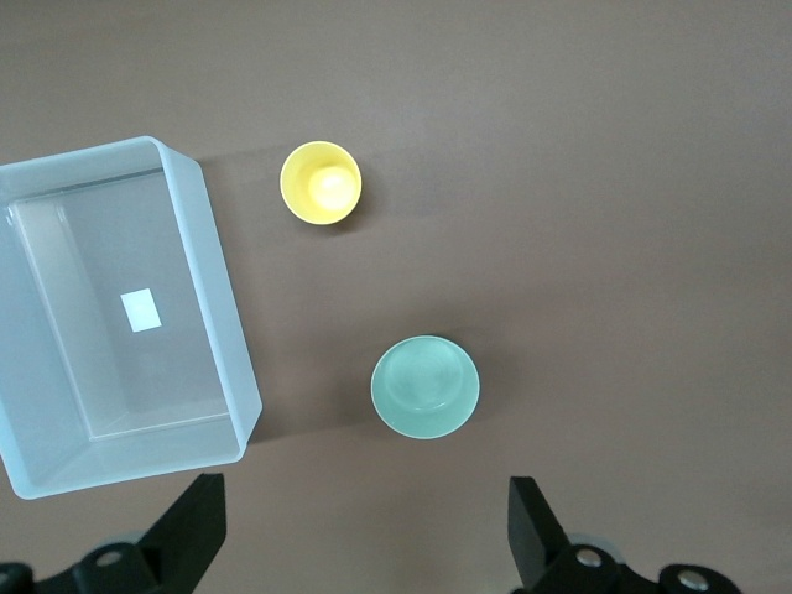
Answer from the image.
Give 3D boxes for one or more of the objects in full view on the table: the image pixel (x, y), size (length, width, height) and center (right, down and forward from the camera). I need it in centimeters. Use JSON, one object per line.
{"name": "yellow cup", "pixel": [319, 182], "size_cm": [7.9, 7.8, 5.0], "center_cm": [-7.7, -11.9, 51.0]}
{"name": "teal bowl", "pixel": [423, 386], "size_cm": [11.6, 11.4, 3.1], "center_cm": [3.4, 10.5, 55.8]}

